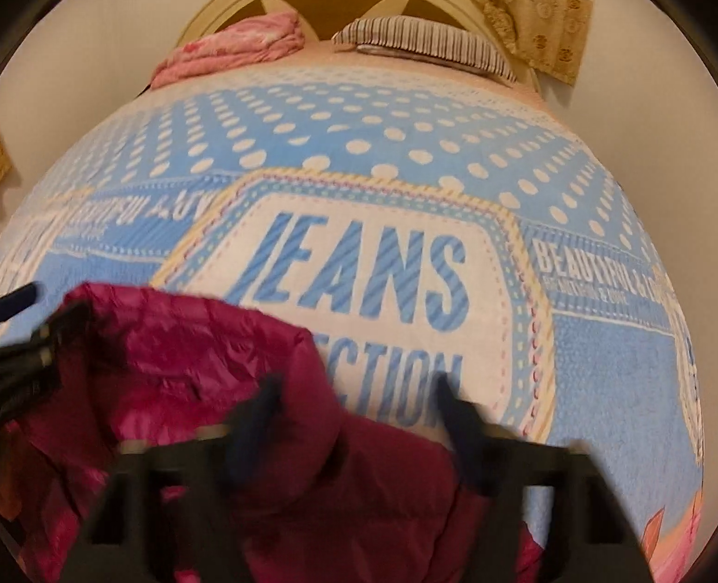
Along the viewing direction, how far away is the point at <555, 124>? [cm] 49.2
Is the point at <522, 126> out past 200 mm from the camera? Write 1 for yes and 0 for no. 1
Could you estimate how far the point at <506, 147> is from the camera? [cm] 33.6
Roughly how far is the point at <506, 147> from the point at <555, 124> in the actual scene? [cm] 38.0
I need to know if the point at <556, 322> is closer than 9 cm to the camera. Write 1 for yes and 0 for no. 0
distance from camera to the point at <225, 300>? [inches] 6.8
